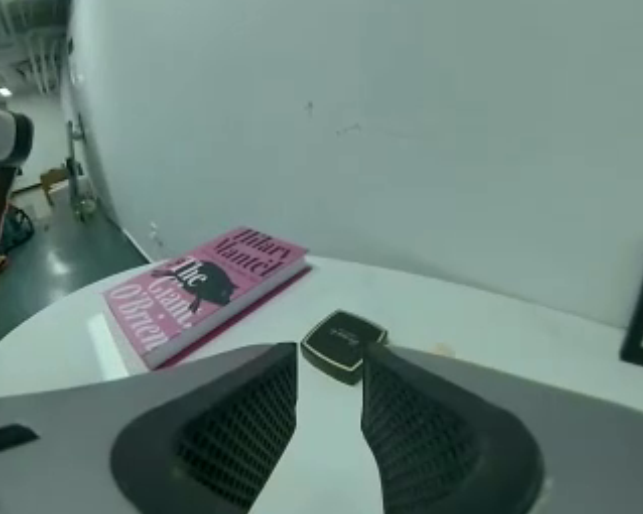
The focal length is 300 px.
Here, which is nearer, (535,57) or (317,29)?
(535,57)

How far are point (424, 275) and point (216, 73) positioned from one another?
0.564m

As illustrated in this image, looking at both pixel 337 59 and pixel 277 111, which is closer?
pixel 337 59

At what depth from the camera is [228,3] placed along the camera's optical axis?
43.4 centimetres

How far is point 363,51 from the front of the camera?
31.7 cm

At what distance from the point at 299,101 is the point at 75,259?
303.7cm

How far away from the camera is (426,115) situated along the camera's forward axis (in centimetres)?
30.6

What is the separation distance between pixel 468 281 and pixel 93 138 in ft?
9.554

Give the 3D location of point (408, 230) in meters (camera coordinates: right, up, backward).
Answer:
(0.115, 0.033, -0.395)

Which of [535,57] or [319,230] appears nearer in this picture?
[535,57]

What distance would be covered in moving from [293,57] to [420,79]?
216 mm

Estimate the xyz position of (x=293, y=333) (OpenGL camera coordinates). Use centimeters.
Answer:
(-3.1, -8.4, -33.7)

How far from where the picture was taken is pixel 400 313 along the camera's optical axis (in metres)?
0.344

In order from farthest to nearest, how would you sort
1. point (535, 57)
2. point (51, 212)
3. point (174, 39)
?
1. point (51, 212)
2. point (174, 39)
3. point (535, 57)

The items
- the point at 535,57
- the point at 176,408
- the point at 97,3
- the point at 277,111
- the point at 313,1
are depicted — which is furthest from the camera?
the point at 97,3

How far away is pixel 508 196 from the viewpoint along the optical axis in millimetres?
284

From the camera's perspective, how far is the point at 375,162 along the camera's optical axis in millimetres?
382

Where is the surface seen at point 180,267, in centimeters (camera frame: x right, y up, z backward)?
(-19.9, -1.9, -41.4)

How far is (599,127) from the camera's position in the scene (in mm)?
195

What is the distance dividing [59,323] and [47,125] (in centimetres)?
526.3

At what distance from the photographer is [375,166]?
386mm

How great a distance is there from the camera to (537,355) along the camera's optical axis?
0.260 m

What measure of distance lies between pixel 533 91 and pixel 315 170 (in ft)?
1.065
